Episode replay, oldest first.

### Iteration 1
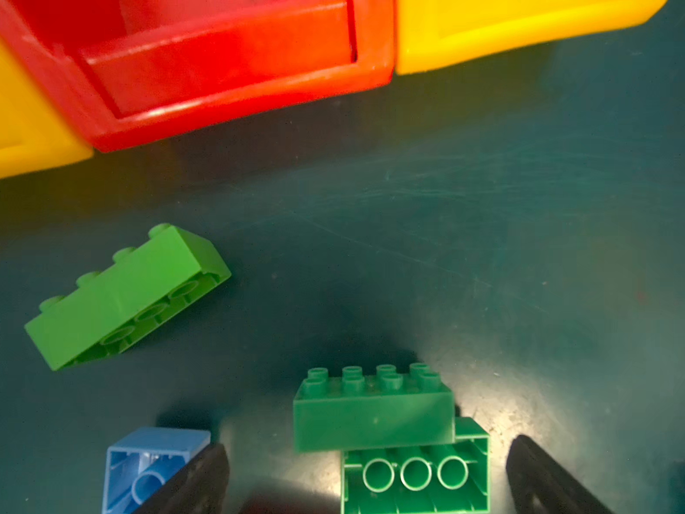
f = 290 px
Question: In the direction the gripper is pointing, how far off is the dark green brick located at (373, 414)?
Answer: 1.7 cm

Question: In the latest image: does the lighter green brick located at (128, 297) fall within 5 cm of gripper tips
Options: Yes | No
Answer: No


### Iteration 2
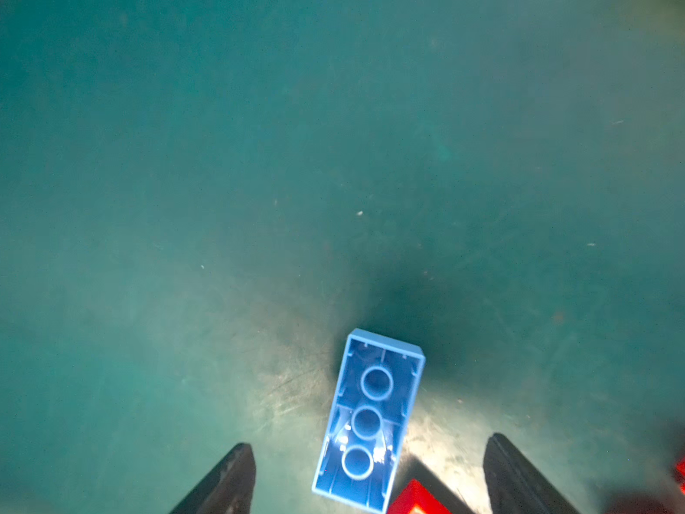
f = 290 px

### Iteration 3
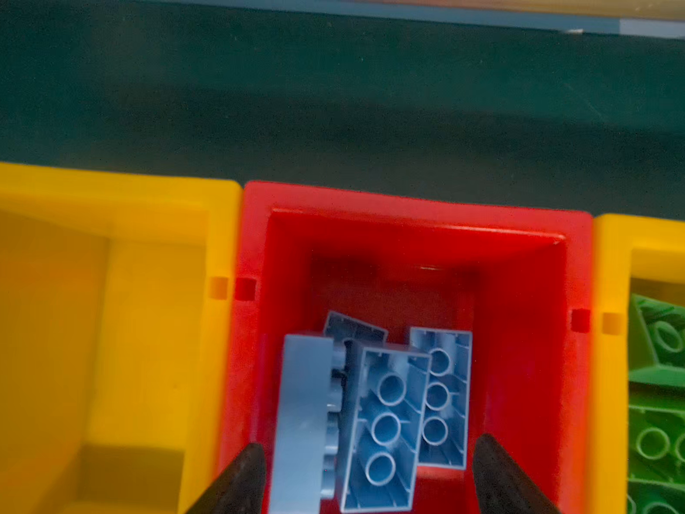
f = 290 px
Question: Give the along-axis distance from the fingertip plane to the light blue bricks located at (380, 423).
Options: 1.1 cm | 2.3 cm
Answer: 2.3 cm

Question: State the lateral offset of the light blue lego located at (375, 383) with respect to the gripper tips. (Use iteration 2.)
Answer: right by 0.5 cm

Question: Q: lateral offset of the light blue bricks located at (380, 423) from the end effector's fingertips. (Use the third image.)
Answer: right by 0.8 cm

